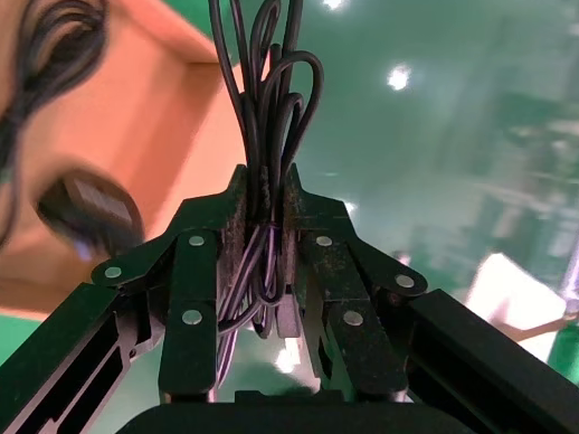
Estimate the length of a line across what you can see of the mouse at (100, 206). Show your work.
Physical size ≈ 6.2 cm
Edge pixels: (72, 240), (119, 186)
Apparent size = √((119 − 72)² + (240 − 186)²) = 72 px
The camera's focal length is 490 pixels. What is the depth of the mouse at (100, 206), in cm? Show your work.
Depth = focal length × physical size ÷ apparent size = 490 × 6.2 ÷ 72 = 42.2 cm
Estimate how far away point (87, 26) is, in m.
0.368
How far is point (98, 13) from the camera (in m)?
0.367
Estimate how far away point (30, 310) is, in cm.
36.0
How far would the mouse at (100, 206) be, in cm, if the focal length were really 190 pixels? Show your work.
Depth = focal length × physical size ÷ apparent size = 190 × 6.2 ÷ 72 = 16.4 cm
